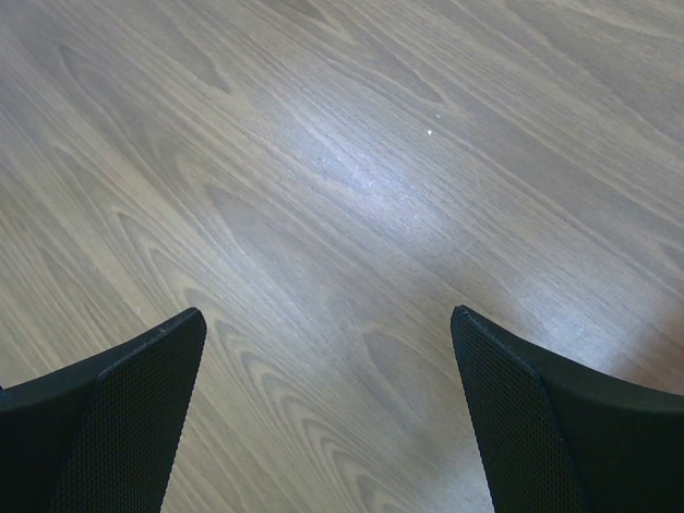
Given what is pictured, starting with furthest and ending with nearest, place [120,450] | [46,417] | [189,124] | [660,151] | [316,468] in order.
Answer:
[189,124] → [316,468] → [660,151] → [120,450] → [46,417]

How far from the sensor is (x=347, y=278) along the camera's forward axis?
10.71 inches

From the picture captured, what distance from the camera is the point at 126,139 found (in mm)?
344

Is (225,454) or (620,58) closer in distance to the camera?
(620,58)

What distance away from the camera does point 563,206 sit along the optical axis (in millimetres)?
237

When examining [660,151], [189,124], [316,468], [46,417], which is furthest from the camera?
[189,124]

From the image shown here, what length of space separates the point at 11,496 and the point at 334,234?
0.224 metres

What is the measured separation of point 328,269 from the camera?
277 mm

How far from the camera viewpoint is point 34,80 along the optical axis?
15.25 inches

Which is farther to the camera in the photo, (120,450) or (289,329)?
(289,329)

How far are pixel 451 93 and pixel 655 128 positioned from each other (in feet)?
0.367

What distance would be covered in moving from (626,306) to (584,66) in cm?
13.6

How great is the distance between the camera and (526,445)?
0.090m

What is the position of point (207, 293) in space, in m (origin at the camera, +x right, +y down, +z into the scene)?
(-0.095, 0.026, 0.304)

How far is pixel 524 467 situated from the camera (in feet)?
0.299

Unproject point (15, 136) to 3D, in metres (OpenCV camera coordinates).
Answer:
(-0.297, -0.109, 0.387)

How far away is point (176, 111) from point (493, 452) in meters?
0.322

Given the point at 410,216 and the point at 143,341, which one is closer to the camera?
the point at 143,341

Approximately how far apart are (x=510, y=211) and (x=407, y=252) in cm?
6.4

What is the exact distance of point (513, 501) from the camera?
9.8 centimetres

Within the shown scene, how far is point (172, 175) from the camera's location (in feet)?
1.066

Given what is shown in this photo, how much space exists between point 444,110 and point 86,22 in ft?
1.078

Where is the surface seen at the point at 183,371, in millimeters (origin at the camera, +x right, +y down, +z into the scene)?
(-48, 35, 129)
